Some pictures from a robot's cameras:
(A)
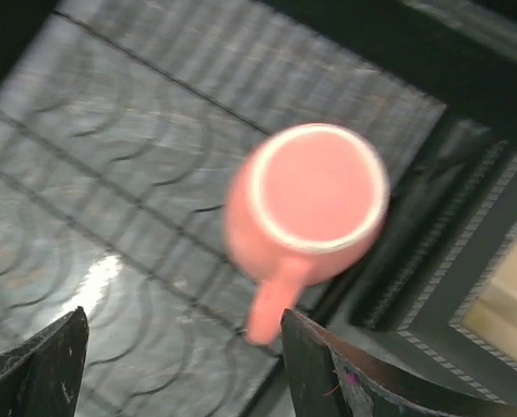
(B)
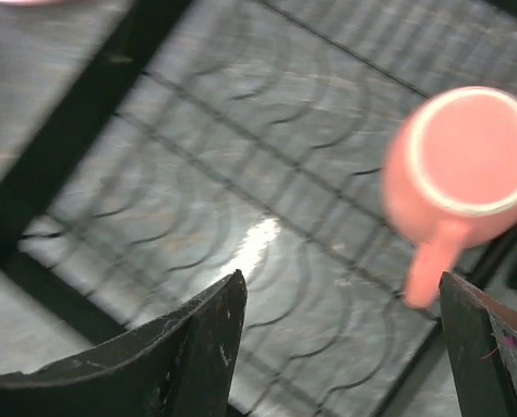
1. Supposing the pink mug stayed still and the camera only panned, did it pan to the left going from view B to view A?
no
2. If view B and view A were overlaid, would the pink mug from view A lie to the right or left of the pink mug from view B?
left
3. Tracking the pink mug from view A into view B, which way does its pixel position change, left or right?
right
